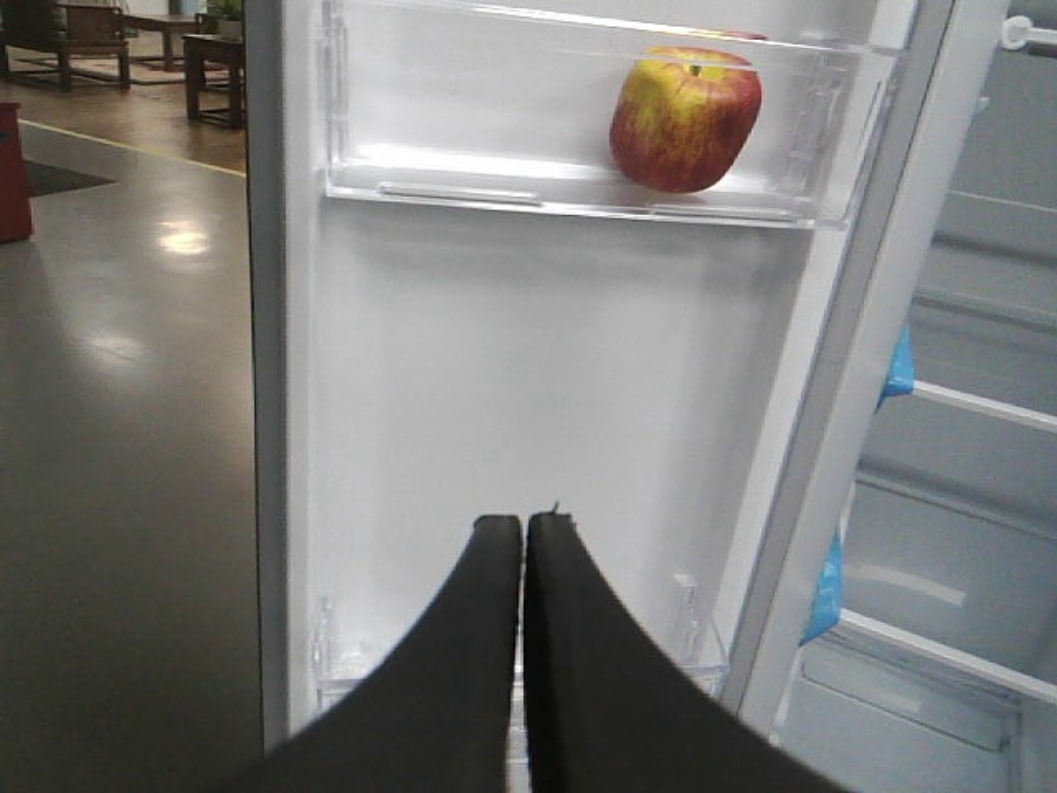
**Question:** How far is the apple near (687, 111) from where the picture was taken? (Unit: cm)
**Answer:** I'd estimate 39.6 cm.

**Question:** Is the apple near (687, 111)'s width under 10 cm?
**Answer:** Yes.

